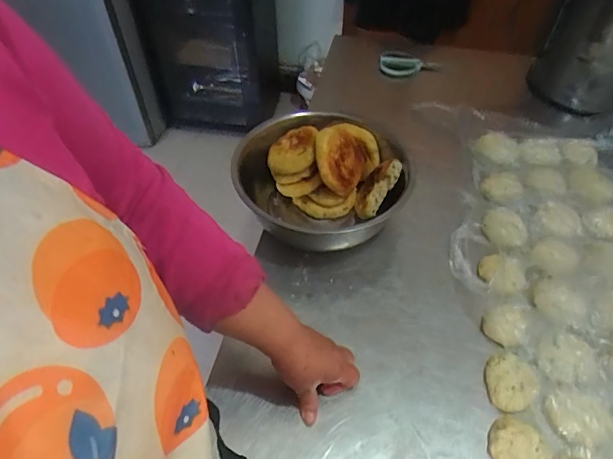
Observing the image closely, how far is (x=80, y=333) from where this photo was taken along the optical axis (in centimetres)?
20.2

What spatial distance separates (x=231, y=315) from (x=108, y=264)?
0.219m

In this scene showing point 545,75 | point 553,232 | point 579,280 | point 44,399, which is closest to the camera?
point 44,399

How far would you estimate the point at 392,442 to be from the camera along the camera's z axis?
21.03 inches

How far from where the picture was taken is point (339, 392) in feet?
1.861

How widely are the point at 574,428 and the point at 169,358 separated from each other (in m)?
0.483

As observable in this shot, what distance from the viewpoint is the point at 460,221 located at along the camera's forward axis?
0.757 m

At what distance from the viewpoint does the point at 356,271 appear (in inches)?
27.76

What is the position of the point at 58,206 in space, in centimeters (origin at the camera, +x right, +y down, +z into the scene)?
(-12.0, -1.1, 21.3)

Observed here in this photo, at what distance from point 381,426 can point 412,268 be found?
10.08 inches

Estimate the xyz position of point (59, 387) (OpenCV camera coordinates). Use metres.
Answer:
(-0.105, 0.067, 0.186)

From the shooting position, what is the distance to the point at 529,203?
2.386 feet

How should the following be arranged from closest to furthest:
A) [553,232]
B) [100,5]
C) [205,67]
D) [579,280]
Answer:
[579,280]
[553,232]
[100,5]
[205,67]

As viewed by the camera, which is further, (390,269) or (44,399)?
(390,269)

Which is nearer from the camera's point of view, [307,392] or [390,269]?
[307,392]

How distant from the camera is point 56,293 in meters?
0.200

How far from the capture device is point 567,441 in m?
0.503

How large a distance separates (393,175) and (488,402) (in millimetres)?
361

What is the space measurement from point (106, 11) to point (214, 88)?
55.9 centimetres

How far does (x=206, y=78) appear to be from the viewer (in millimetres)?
2074

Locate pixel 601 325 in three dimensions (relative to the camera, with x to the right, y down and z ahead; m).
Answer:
(0.381, 0.124, 0.568)

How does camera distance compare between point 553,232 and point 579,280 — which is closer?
point 579,280

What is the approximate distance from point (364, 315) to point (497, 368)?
0.189 m
